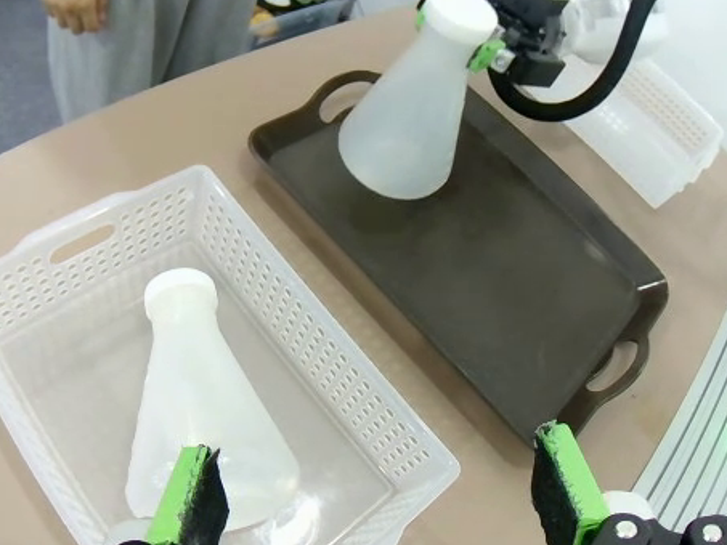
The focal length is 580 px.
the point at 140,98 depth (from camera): 530 millimetres.
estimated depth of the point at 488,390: 471 millimetres.
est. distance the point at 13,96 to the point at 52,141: 1385 millimetres.
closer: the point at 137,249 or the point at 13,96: The point at 137,249.
